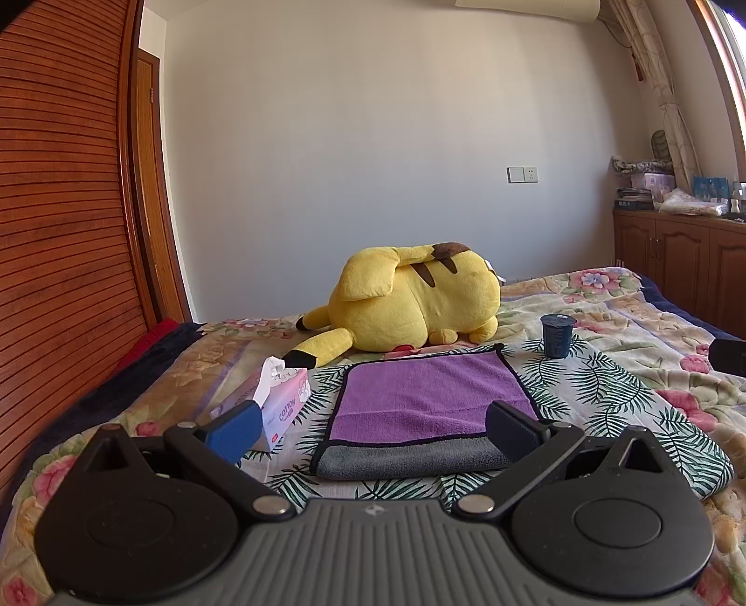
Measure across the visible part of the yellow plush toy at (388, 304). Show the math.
Real size ~ 22.3 cm
Edges: (380, 247), (395, 347)
Size in pixels = sqrt((395 - 380)**2 + (347 - 247)**2) = 101 px
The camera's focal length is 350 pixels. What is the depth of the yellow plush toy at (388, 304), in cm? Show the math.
Depth = focal length * real size / size in pixels = 350 * 22.3 / 101 = 77.3 cm
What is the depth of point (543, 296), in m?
0.957
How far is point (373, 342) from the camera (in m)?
0.733
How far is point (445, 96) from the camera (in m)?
1.490
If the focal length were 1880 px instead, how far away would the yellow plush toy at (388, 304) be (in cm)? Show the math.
Depth = focal length * real size / size in pixels = 1880 * 22.3 / 101 = 415.1 cm
